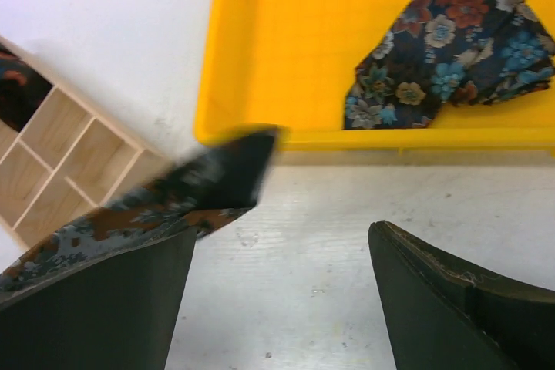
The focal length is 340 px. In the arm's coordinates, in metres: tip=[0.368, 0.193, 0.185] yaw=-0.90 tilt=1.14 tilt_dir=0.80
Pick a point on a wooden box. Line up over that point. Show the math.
Wooden box: at (49, 189)
Going straight down, the gripper lands at: (332, 248)
Gap right in the image ≈ -0.294 m
Gap up in the image ≈ 0.064 m
Image right, in the arm's axes = (cos(yaw), sin(yaw)) = (cos(-0.90), sin(-0.90)) = (0.622, -0.783)
Image up, in the arm's axes = (-sin(yaw), cos(yaw)) = (0.783, 0.622)
Move = gap right · image right + gap up · image up = -0.294 · (0.622, -0.783) + 0.064 · (0.783, 0.622) = (-0.133, 0.270) m
New position = tip + move = (0.368, 0.193) + (-0.133, 0.270) = (0.235, 0.463) m
Length of the move = √((-0.133)² + 0.270²) = 0.301 m
Lined up already (within 0.02 m)? 0.301 ≥ 0.02, so no
